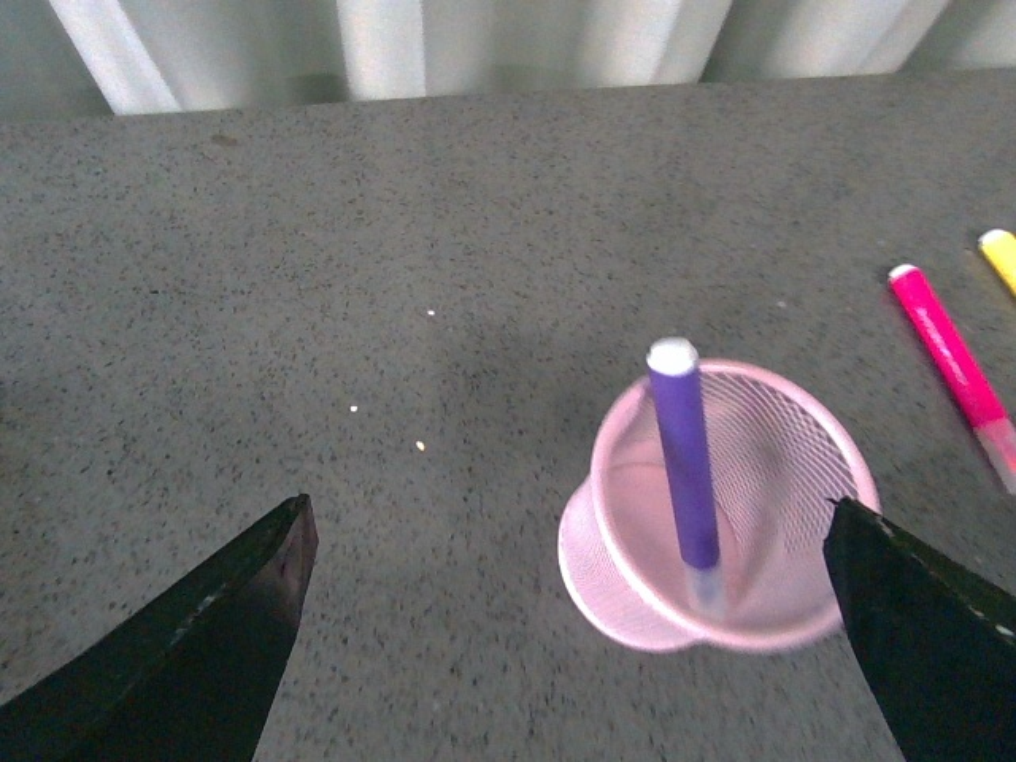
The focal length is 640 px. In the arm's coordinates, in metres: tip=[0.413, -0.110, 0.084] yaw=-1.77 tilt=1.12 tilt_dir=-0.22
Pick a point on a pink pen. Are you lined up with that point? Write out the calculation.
Pink pen: pixel (972, 389)
Spot straight below the gripper: (497, 694)
Gap right in the image ≈ 0.242 m
Gap up in the image ≈ 0.145 m
Image right, in the arm's axes = (cos(yaw), sin(yaw)) = (cos(-1.77), sin(-1.77)) = (-0.198, -0.980)
Image up, in the arm's axes = (-sin(yaw), cos(yaw)) = (0.980, -0.198)
Move = gap right × image right + gap up × image up = 0.242 × (-0.198, -0.980) + 0.145 × (0.980, -0.198) = (0.094, -0.266) m
Goal = tip + move = (0.413, -0.110) + (0.094, -0.266) = (0.507, -0.376) m
Length of the move = √(0.094² + (-0.266)²) = 0.282 m
Lined up (within 0.02 m)? 0.282 ≥ 0.02, so no
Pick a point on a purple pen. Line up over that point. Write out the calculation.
Purple pen: pixel (672, 361)
Spot straight below the gripper: (497, 694)
Gap right in the image ≈ 0.042 m
Gap up in the image ≈ 0.073 m
Image right, in the arm's axes = (cos(yaw), sin(yaw)) = (cos(-1.77), sin(-1.77)) = (-0.198, -0.980)
Image up, in the arm's axes = (-sin(yaw), cos(yaw)) = (0.980, -0.198)
Move = gap right × image right + gap up × image up = 0.042 × (-0.198, -0.980) + 0.073 × (0.980, -0.198) = (0.063, -0.056) m
Goal = tip + move = (0.413, -0.110) + (0.063, -0.056) = (0.476, -0.166) m
Length of the move = √(0.063² + (-0.056)²) = 0.084 m
Already lined up (within 0.02 m)? 0.084 ≥ 0.02, so no
